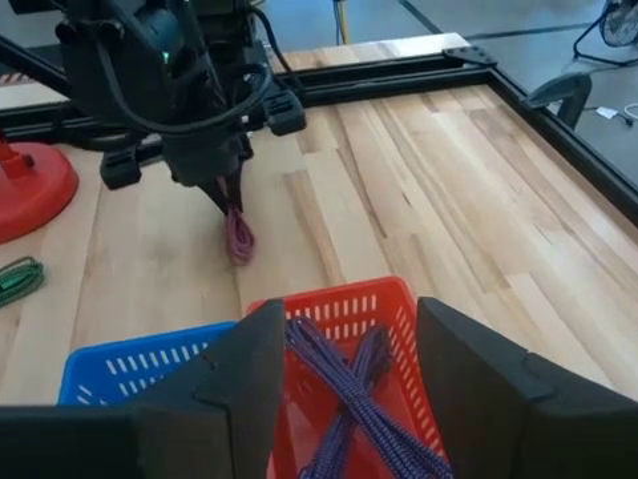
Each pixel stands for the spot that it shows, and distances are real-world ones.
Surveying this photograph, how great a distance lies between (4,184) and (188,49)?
0.28 metres

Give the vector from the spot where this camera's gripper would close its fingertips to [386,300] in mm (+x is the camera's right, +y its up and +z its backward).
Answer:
(40, -25, -208)

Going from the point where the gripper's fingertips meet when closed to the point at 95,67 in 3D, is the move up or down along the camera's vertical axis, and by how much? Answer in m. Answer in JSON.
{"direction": "up", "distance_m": 0.118}

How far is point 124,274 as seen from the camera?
389 mm

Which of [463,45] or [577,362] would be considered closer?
[577,362]

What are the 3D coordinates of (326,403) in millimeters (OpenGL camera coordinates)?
(5, -116, -302)

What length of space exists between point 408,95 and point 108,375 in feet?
1.67

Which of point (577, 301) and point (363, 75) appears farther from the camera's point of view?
point (363, 75)

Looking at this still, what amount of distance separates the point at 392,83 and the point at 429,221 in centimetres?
25.6

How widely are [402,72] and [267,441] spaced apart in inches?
24.91

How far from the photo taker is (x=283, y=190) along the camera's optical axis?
46.6 centimetres

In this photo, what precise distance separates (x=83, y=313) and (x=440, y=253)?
320 mm

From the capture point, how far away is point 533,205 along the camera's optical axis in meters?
0.45

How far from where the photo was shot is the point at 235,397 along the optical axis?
2.37 inches

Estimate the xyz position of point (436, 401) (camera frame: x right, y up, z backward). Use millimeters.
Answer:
(25, -35, -93)

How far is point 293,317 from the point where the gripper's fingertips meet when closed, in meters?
0.20

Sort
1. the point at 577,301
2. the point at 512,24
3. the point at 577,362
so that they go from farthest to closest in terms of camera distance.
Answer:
1. the point at 512,24
2. the point at 577,301
3. the point at 577,362

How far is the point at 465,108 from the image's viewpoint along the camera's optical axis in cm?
57.6

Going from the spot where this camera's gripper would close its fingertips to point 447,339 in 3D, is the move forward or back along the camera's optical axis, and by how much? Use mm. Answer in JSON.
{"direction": "back", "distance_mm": 22}

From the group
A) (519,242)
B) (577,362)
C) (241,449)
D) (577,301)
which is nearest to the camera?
(241,449)

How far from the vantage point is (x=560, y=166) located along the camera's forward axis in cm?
48.8

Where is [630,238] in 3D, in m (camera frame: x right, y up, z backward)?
(0.297, 0.001, -0.411)

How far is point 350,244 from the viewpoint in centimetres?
41.2

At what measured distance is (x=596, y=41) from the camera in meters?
2.69

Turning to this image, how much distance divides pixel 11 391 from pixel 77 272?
0.376 feet

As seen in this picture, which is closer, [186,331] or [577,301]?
[186,331]

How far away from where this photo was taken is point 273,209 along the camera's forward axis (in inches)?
17.55
